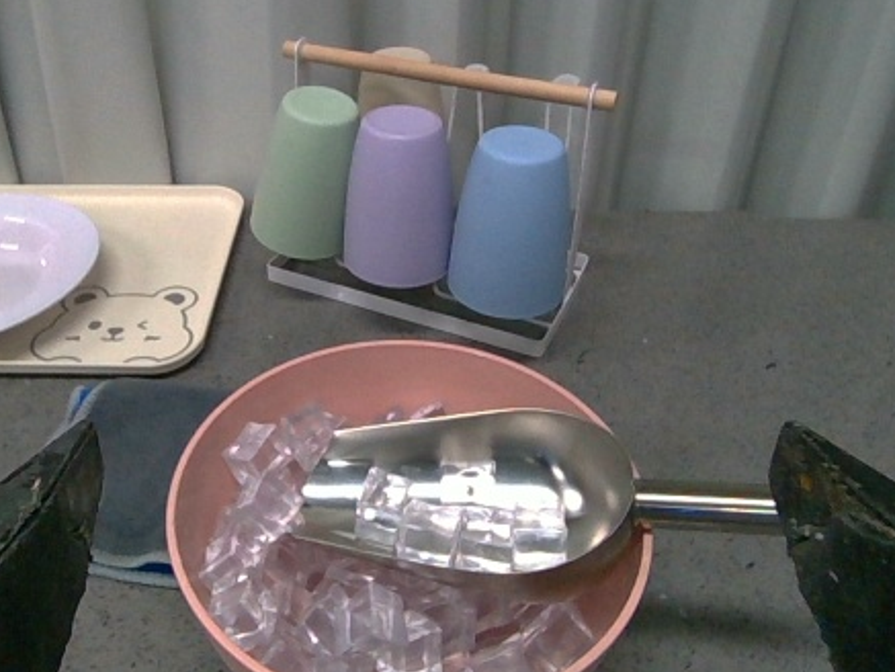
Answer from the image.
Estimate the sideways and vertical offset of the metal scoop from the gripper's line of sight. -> 7.4 centimeters to the right, 18.2 centimeters down
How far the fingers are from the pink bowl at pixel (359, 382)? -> 33.0 centimeters
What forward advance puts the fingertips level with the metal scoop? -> 18.3 centimeters
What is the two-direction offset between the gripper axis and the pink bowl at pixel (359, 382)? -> 0.6 centimeters to the left, 20.0 centimeters down
